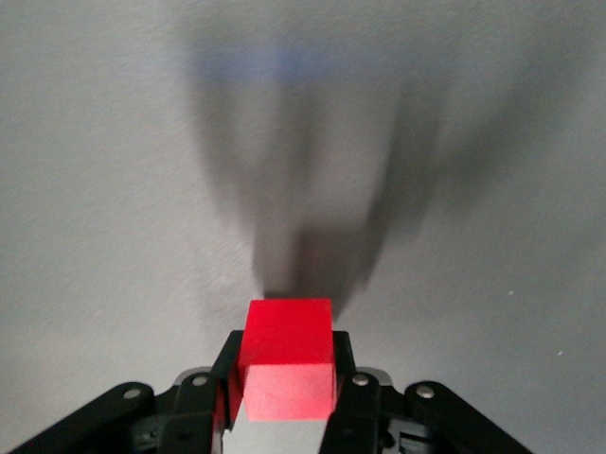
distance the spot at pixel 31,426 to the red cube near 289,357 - 21 centimetres
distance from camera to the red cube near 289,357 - 13 centimetres
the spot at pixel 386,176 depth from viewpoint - 14 centimetres
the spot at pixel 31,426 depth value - 23 centimetres
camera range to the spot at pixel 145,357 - 19 centimetres
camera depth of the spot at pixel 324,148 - 14 centimetres
